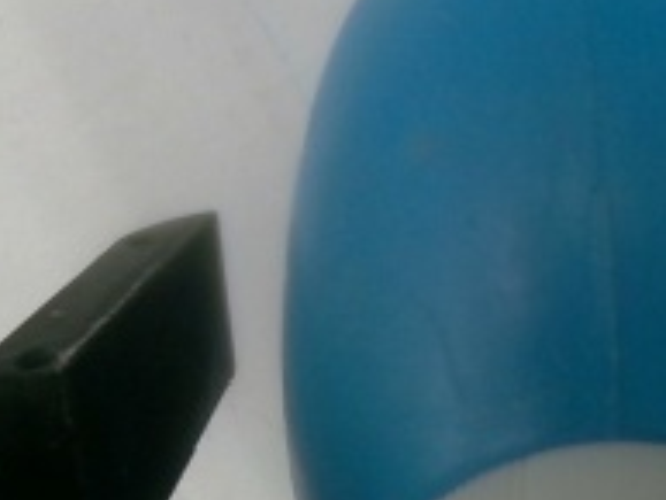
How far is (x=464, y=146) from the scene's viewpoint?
50 millimetres

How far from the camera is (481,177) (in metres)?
0.05

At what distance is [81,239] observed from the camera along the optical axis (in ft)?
0.82

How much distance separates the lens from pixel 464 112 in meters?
0.05

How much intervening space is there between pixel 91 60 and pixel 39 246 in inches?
2.53

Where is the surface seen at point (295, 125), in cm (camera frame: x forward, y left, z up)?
(22.0, 1.0, 3.6)

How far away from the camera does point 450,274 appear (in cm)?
4.2

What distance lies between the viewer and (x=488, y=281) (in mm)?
42

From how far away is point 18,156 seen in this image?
0.804ft

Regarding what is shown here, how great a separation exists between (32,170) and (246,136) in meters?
0.07

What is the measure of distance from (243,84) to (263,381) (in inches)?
3.80

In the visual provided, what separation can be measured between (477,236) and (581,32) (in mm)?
14

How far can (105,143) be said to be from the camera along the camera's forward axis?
23.7 centimetres

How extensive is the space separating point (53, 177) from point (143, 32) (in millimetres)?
56

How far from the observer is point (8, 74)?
0.24 metres

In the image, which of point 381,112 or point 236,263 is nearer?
point 381,112

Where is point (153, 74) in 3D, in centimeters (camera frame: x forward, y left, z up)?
(22.5, 5.1, 5.1)

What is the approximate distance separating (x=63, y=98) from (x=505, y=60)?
0.683 feet

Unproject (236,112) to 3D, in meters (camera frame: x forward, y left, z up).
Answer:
(0.223, 0.027, 0.040)

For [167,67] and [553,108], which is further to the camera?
[167,67]
